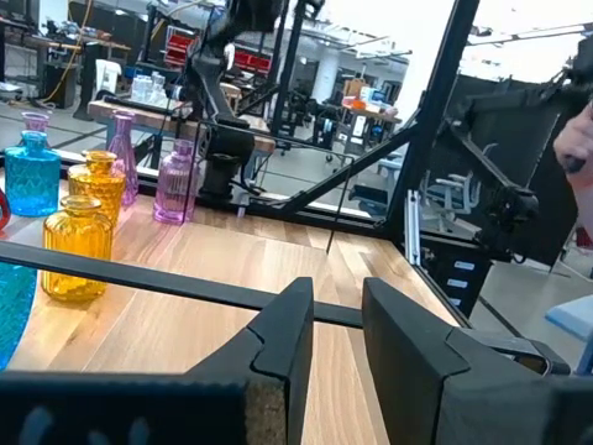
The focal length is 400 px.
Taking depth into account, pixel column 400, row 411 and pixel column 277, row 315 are 0.030 meters apart.
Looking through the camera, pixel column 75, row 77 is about 5.228 meters away.
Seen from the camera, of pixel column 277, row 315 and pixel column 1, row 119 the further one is pixel column 1, row 119.
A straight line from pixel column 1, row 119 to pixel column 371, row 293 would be 5.195 meters long.
